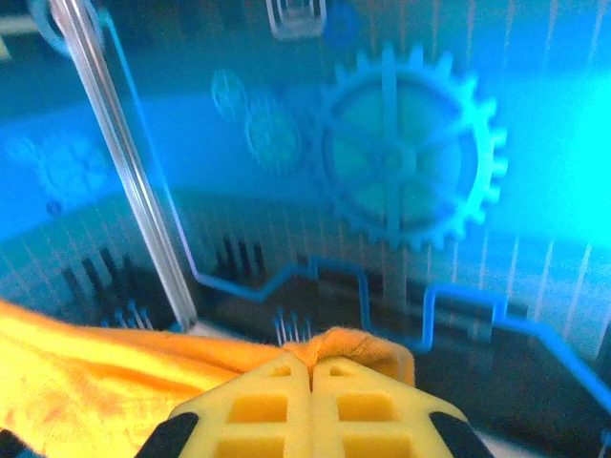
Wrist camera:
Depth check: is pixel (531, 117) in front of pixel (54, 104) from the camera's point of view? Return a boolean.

True

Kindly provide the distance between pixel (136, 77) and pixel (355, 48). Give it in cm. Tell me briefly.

~45.9 cm

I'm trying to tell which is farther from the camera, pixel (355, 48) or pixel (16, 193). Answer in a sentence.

That would be pixel (16, 193).

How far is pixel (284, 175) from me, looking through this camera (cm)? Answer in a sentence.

That's 63.7 cm.

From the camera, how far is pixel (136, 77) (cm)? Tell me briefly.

Roughly 71.1 cm.

